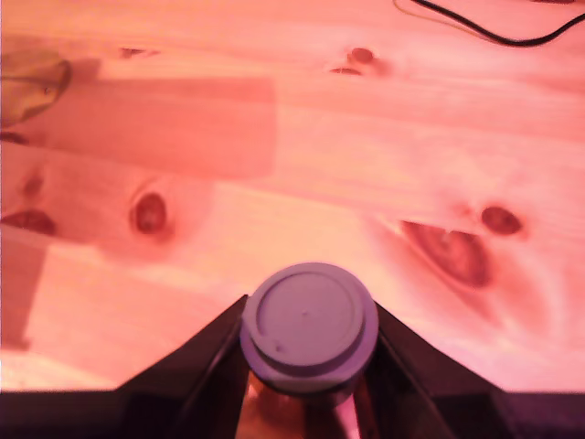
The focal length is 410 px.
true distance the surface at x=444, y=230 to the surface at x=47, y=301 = 16.7 centimeters
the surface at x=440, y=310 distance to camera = 15.5 centimeters
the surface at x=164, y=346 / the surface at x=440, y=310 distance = 10.4 centimeters
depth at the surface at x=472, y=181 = 18.9 centimeters
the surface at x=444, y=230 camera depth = 17.5 centimeters
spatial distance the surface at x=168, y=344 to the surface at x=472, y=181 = 14.6 centimeters
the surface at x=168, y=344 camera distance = 15.6 centimeters
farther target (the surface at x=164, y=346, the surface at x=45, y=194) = the surface at x=45, y=194
